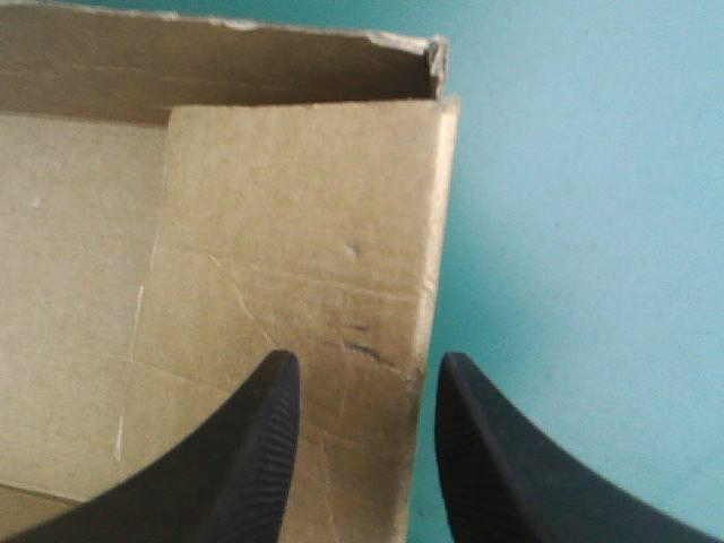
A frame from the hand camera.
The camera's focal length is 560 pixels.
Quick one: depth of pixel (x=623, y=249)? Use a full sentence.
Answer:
The range from the camera to pixel (x=623, y=249) is 218 millimeters.
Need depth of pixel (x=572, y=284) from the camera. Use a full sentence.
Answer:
The distance between the lens and pixel (x=572, y=284) is 221 millimeters.
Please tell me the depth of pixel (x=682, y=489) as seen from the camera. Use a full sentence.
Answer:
The estimated depth of pixel (x=682, y=489) from the camera is 213 millimeters.
